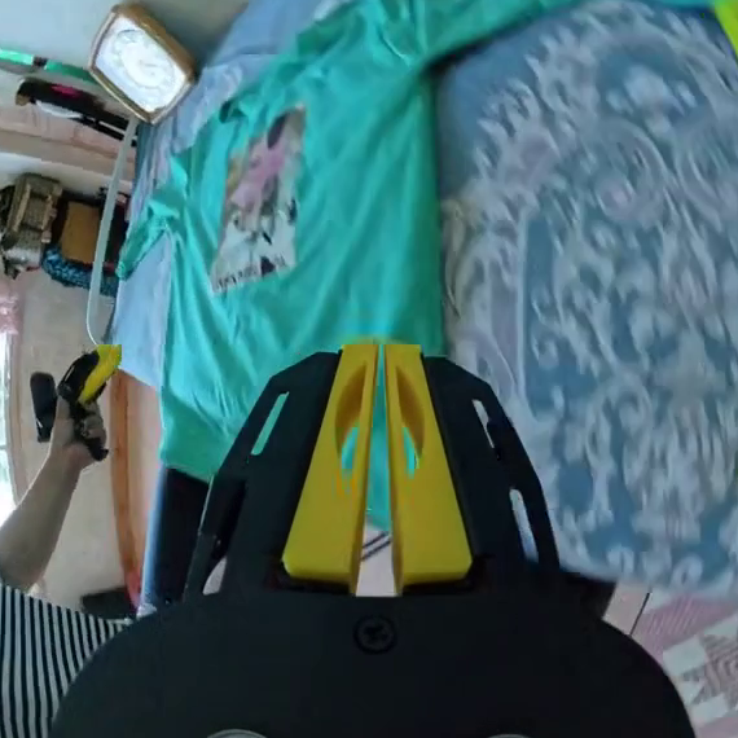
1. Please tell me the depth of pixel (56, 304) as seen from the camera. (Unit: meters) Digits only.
3.259
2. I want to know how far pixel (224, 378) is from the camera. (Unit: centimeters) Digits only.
67.5
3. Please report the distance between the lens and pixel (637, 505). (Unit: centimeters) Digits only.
24.3
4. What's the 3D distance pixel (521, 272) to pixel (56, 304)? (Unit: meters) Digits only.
4.818
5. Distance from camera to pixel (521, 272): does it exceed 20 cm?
Yep
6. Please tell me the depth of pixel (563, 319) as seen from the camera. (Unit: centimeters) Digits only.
30.0
